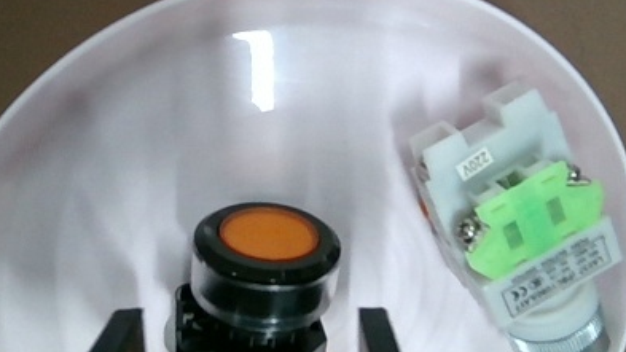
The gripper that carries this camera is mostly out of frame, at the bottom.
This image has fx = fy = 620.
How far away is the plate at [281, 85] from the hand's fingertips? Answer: I estimate 6.8 centimetres.
